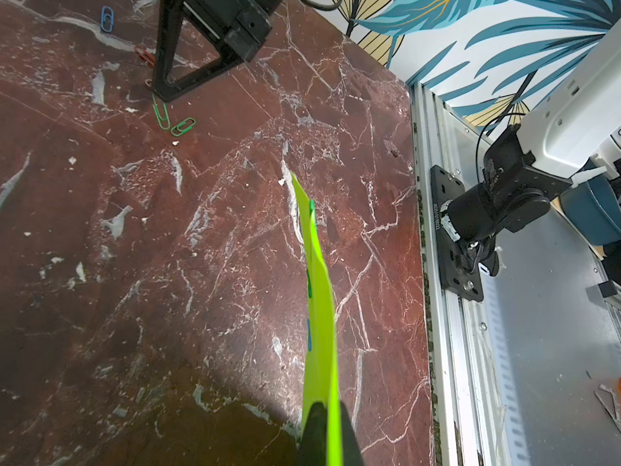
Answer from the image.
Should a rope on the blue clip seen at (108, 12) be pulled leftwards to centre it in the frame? No.
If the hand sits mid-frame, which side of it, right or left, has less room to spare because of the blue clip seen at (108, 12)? Left.
